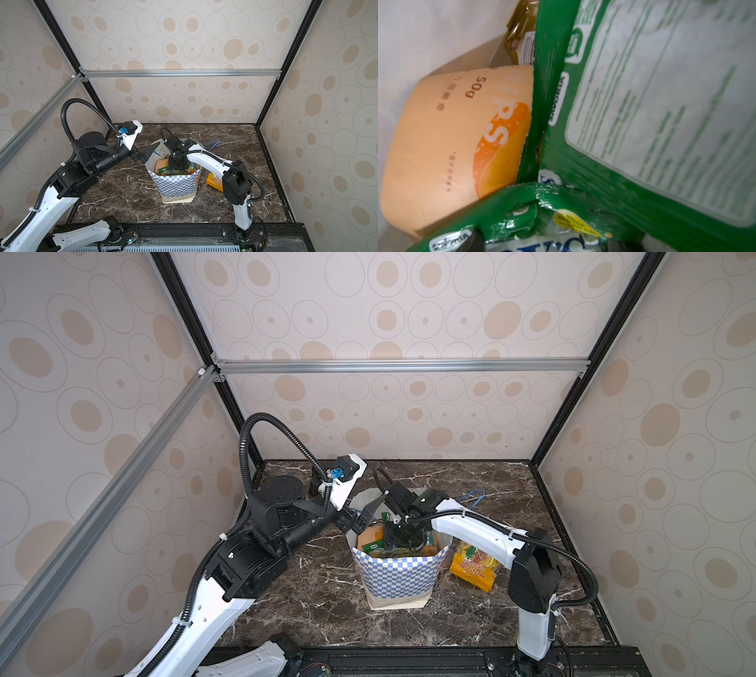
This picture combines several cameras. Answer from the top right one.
the bigger green packet at (655, 114) left-right offset (inches; use signs: + is right): 1.3
the golden crinkly bag at (520, 25) left-right offset (inches; count right as positive): -0.7
the orange-tan chips bag at (444, 152) left-right offset (inches; count right as positive): -2.0
the bigger green packet at (655, 114) z-depth (inches): 2.0
